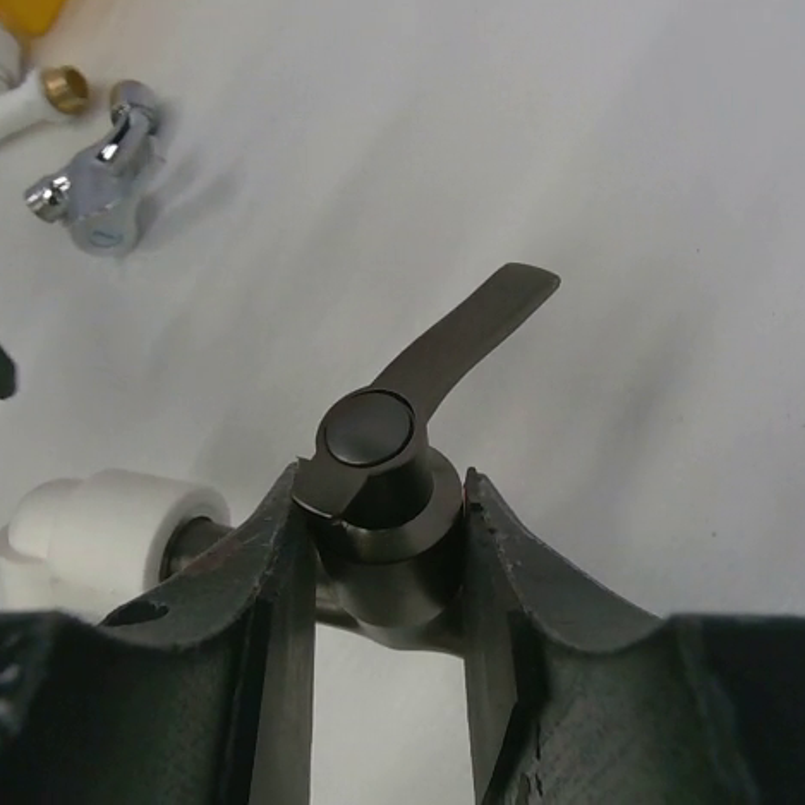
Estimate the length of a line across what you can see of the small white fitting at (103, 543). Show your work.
Real size ≈ 5.5 cm
Endpoints: (0, 565), (227, 519)
Size in pixels = √((227 − 0)² + (565 − 519)²) = 232 px
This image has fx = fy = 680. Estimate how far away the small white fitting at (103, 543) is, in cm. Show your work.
Depth = focal length × real size ÷ size in pixels = 680 × 5.5 ÷ 232 = 16.1 cm
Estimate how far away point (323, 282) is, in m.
0.286
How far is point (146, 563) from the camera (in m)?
0.151
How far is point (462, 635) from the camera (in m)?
0.148
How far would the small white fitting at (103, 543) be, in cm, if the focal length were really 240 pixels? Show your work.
Depth = focal length × real size ÷ size in pixels = 240 × 5.5 ÷ 232 = 5.7 cm
